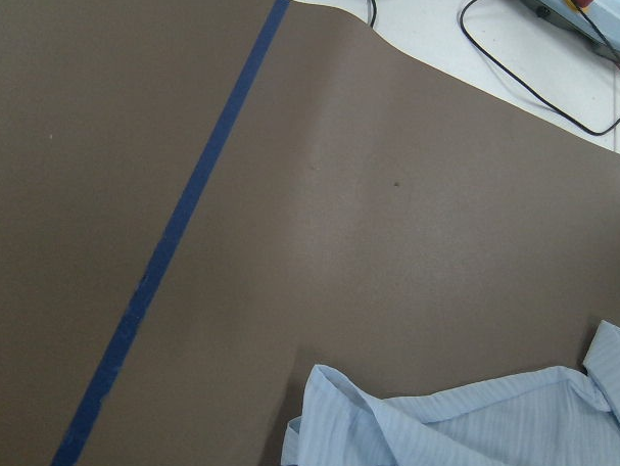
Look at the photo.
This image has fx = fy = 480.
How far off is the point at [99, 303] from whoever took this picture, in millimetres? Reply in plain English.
The point at [99, 303] sits 241 mm from the camera.

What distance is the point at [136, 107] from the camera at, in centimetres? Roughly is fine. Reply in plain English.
From where the picture was taken, the point at [136, 107] is about 29 cm away.

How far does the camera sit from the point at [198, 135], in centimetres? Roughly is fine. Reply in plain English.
The point at [198, 135] sits 29 cm from the camera.

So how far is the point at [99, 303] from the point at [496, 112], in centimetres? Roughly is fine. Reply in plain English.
The vector from the point at [99, 303] to the point at [496, 112] has a length of 32 cm.

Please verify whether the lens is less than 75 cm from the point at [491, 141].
yep

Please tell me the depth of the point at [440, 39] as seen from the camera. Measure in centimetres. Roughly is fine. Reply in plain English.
From where the picture was taken, the point at [440, 39] is about 55 cm away.

